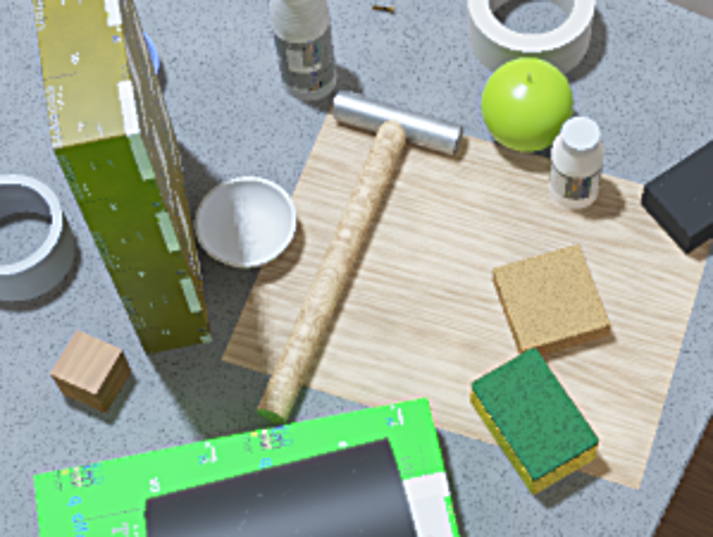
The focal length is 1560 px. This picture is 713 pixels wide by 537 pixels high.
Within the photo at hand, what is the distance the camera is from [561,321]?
123.3cm

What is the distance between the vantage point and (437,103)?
1359mm

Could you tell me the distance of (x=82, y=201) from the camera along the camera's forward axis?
1044 mm

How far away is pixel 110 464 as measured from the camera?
117.2cm

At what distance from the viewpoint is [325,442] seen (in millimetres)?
1169

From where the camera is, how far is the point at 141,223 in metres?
1.083

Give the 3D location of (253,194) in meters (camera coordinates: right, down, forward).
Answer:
(-0.086, -0.062, 1.314)

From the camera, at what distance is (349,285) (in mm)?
1284

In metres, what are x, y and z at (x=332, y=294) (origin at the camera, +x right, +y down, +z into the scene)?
(-0.019, 0.021, 1.257)

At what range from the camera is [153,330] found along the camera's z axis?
123.1cm

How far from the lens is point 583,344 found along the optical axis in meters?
1.247
